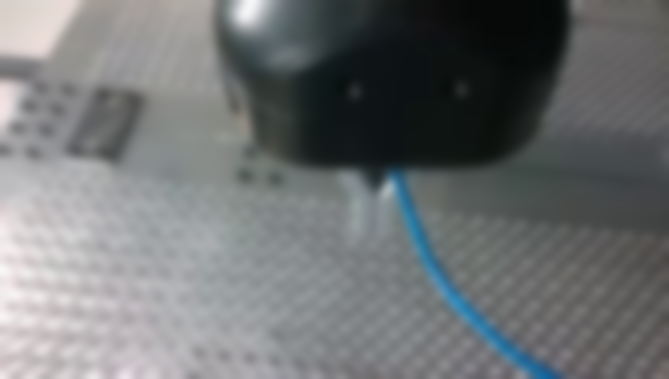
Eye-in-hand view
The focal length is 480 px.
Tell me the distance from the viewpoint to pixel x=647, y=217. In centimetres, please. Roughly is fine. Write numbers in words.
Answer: forty-seven centimetres
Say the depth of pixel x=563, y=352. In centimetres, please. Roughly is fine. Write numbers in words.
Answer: thirty-nine centimetres
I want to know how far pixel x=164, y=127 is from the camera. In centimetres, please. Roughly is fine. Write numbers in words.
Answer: fifty centimetres
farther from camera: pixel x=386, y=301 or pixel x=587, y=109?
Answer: pixel x=587, y=109
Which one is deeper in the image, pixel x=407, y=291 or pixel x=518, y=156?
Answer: pixel x=518, y=156
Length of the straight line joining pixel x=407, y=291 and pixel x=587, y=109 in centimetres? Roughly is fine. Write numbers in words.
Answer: thirty-two centimetres
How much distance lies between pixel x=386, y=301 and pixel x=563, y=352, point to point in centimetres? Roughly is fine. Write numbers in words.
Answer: fifteen centimetres
